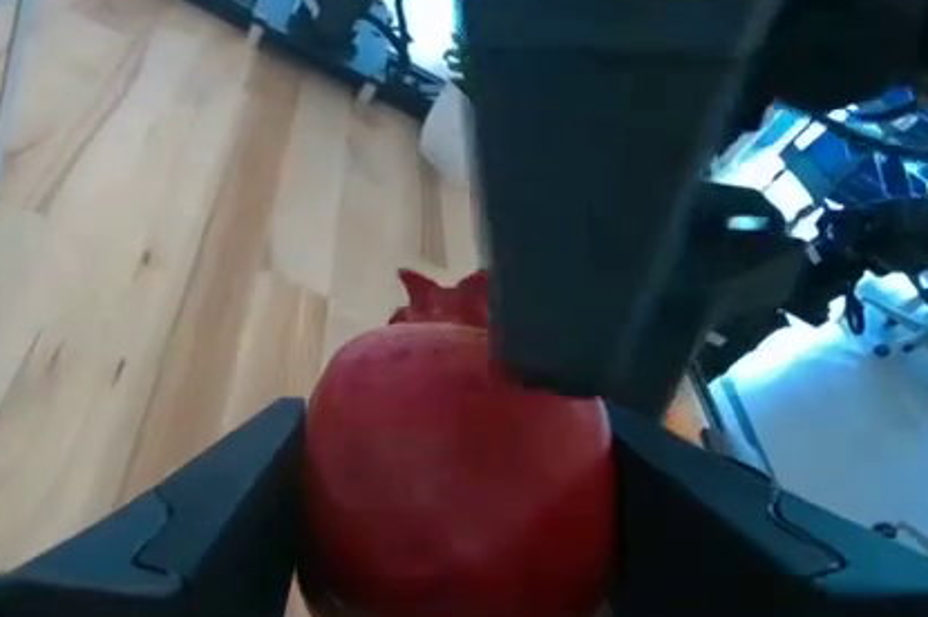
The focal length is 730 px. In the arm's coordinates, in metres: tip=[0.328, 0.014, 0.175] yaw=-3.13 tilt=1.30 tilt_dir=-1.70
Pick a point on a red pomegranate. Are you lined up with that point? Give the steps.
Red pomegranate: pixel (452, 481)
Spot straight below the gripper: (452, 430)
Offset right in the picture: about -0.009 m
Offset up in the picture: about -0.023 m
Picture right, in the arm's axes = (cos(yaw), sin(yaw)) = (cos(-3.13), sin(-3.13)) = (-1.000, -0.012)
Picture up, in the arm's axes = (-sin(yaw), cos(yaw)) = (0.012, -1.000)
Move = offset right * picture right + offset up * picture up = -0.009 * (-1.000, -0.012) + (-0.023) * (0.012, -1.000) = (0.009, 0.023) m
Target = tip + move = (0.328, 0.014) + (0.009, 0.023) = (0.337, 0.037) m
Distance to move = sqrt(0.009^2 + 0.023^2) = 0.025 m
Lined up (within 0.02 m)? 0.025 >= 0.02, so no
